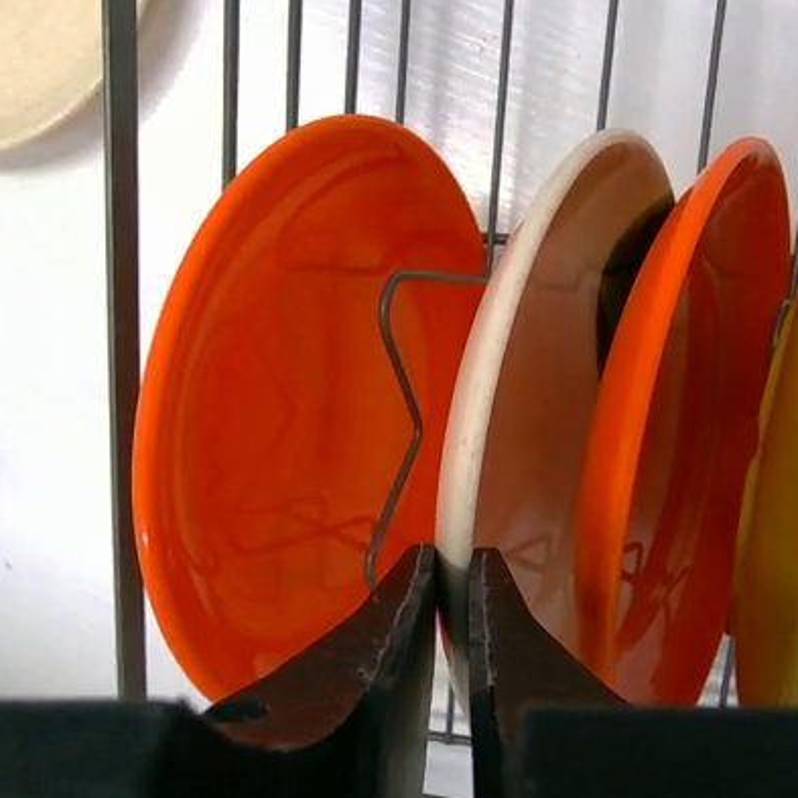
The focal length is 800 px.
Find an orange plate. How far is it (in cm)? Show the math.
Pixel: (275, 427)
Edge pixels: (185, 670), (383, 120)
Size in the image = √((383 − 185)² + (670 − 120)²) = 585 px
True size ≈ 12.5 cm
Depth = focal length × true size ÷ size in the image = 800 × 12.5 ÷ 585 = 17.1 cm
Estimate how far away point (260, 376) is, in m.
0.17
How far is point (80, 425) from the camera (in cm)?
29.8
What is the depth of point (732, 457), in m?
0.23
